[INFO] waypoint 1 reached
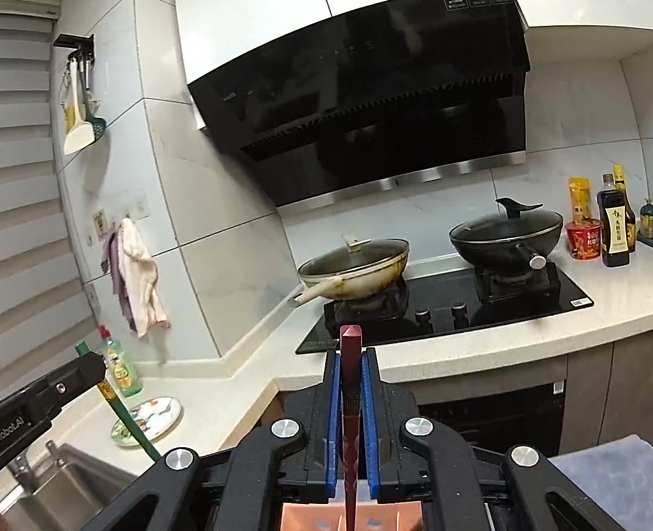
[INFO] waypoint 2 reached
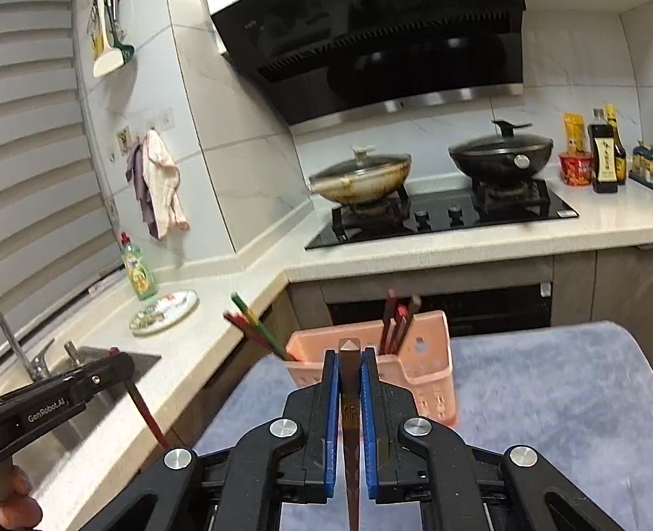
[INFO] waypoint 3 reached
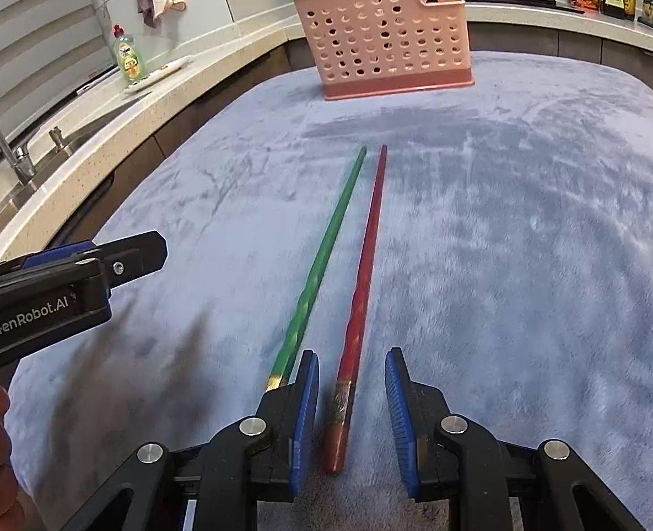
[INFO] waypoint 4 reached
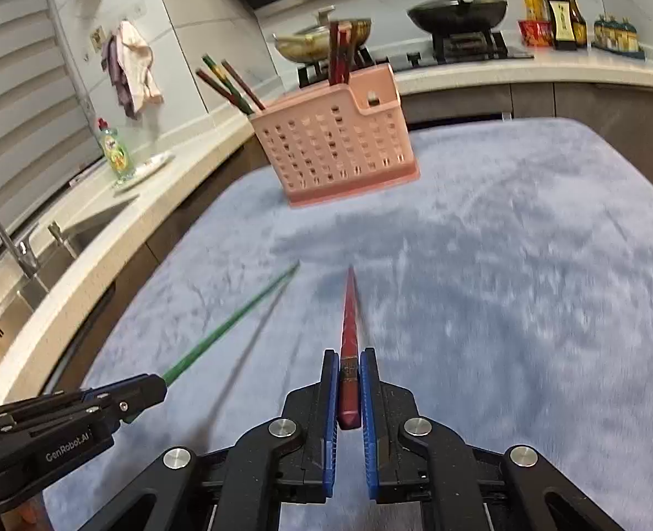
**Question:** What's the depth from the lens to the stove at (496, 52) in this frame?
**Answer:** about 758 mm

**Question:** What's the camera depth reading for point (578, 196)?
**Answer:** about 285 mm

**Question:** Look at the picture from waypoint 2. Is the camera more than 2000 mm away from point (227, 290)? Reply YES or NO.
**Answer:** NO

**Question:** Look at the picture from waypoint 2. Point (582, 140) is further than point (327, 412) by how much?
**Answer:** about 841 mm

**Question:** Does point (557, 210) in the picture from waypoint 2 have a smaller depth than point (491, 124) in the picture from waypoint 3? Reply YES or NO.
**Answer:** NO

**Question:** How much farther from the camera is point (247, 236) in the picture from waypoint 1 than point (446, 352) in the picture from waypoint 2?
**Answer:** 707 mm

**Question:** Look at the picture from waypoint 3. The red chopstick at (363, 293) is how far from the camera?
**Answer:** about 172 mm

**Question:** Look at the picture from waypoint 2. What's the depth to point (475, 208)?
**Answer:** about 900 mm

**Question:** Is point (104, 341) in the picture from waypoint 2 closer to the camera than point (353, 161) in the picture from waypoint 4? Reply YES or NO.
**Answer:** NO

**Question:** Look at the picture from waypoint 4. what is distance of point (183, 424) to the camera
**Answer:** about 244 mm

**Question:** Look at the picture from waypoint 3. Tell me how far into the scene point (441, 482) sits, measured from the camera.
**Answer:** about 61 mm

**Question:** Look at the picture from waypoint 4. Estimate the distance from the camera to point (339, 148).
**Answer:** about 404 mm

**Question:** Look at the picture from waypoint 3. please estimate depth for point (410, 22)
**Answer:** about 288 mm

